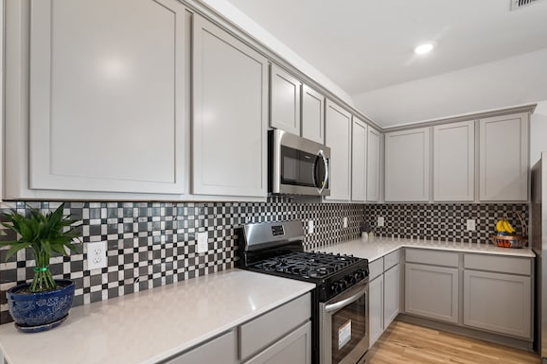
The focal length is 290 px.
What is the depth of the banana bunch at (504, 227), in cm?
313.5
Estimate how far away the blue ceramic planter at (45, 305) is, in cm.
99.0
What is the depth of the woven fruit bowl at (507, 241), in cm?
305.7
